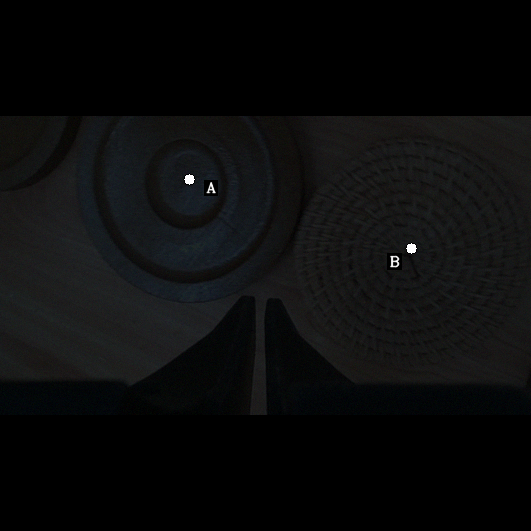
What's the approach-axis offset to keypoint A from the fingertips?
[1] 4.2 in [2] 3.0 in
[2] 3.0 in
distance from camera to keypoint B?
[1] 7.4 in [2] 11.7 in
[1] 7.4 in
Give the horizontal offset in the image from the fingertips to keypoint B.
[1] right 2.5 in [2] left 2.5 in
[1] right 2.5 in
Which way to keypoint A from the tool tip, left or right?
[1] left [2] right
[1] left
